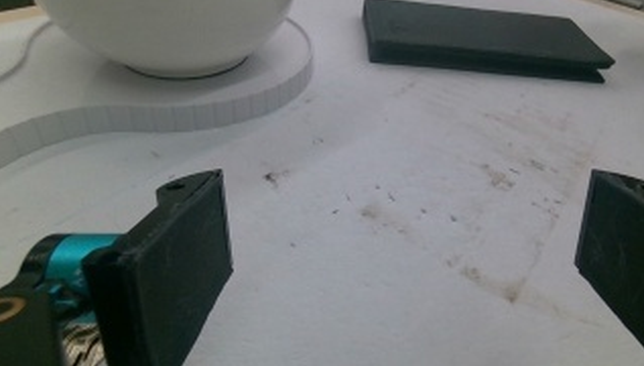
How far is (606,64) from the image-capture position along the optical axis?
325mm

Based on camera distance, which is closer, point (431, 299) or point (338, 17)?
point (431, 299)

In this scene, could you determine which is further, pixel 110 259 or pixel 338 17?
pixel 338 17

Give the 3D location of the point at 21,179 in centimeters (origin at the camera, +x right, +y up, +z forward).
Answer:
(-12.7, 0.1, 19.8)

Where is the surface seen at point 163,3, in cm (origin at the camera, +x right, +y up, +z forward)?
(-6.9, 7.9, 20.0)

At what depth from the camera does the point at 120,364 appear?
0.234ft

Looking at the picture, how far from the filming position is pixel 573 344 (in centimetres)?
14.8

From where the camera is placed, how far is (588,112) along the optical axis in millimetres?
296

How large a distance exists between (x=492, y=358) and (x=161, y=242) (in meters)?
0.12

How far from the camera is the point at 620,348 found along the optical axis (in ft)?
0.48

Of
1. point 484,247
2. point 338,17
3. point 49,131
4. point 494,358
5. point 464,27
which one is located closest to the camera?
point 494,358

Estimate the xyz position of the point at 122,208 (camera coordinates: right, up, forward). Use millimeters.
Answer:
(-81, -10, 187)

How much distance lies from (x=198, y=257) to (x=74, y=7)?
17.4 cm

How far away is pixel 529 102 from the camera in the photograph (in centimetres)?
29.9

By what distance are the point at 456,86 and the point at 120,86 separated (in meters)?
0.21

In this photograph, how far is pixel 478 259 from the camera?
17.7 cm

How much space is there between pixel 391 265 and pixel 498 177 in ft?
0.30

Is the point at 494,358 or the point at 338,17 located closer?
the point at 494,358

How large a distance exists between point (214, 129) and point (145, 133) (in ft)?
0.11

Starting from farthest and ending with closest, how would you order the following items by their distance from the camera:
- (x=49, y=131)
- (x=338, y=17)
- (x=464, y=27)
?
(x=338, y=17)
(x=464, y=27)
(x=49, y=131)

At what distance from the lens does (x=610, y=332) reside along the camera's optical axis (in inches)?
6.02

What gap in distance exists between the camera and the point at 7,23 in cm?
31.6

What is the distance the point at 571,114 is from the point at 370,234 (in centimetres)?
20.0
